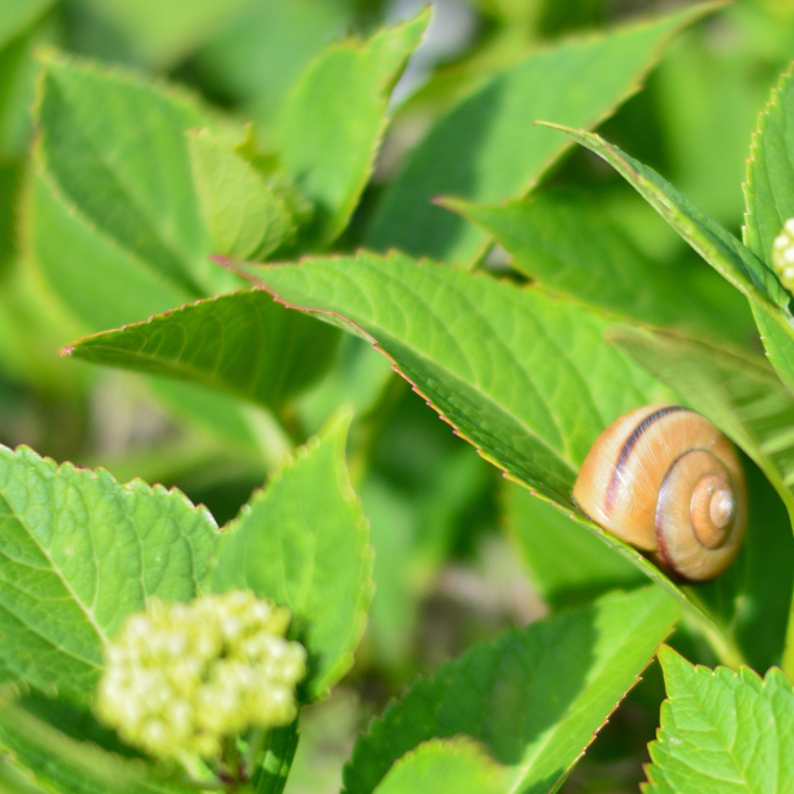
Camera-wise, the broad green leaf @ (481, 356) or the shaded leaf @ (791, 423), which is closer?
Answer:
the shaded leaf
Compute the depth of the flower bud cluster @ (200, 674) in camera coordinates.
Answer:
15.8cm
Tell me if the flower bud cluster @ (200, 674) would slide into a 1cm opening without touching the sides. Return a boolean.
Answer:
false
Width across the snail shell @ (667, 490), please.
Answer:
1.8cm
